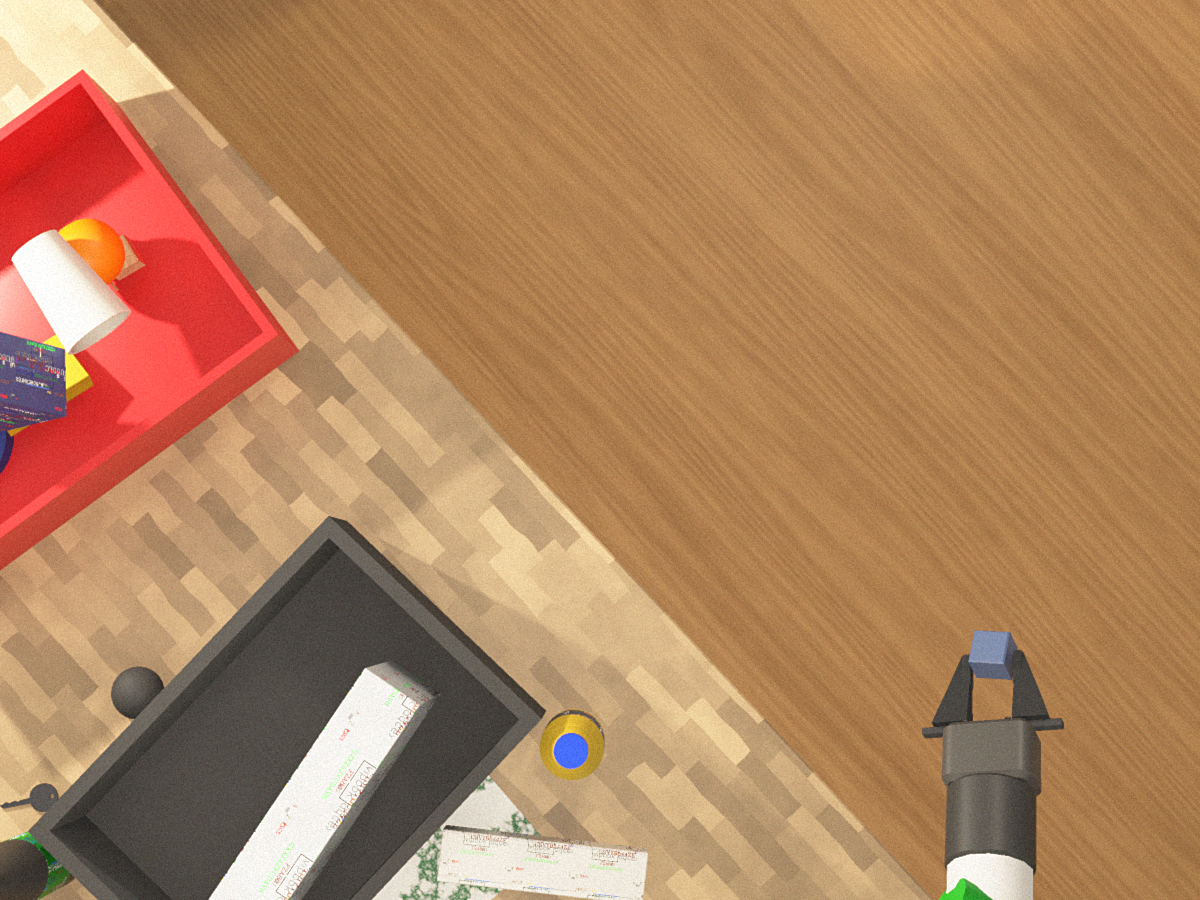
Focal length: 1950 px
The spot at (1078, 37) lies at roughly 2.65 metres from the camera.
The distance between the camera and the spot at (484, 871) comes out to 1.78 metres.
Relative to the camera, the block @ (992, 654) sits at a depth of 1.58 metres.
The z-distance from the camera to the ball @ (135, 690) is 1.78 metres.
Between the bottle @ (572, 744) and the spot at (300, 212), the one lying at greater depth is the spot at (300, 212).
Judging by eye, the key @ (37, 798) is 1.82 metres from the camera.
